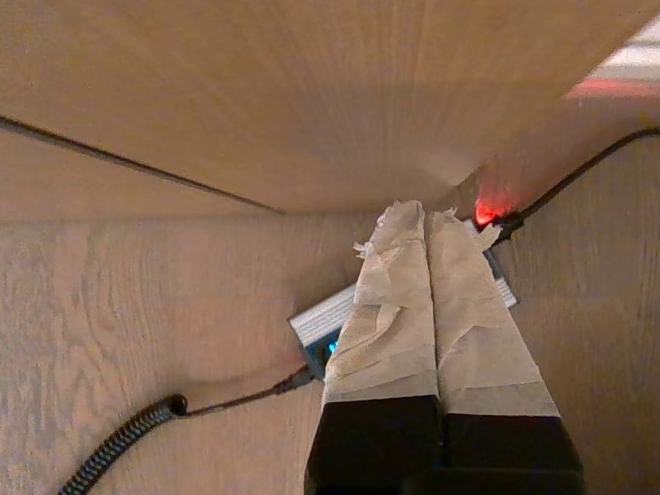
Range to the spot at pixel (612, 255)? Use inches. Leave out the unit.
22
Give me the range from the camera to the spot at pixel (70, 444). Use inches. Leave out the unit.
25
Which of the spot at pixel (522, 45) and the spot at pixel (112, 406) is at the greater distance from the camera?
spot at pixel (112, 406)
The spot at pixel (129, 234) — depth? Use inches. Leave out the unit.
24
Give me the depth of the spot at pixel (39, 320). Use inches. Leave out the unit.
25
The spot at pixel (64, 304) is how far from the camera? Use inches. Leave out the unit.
25
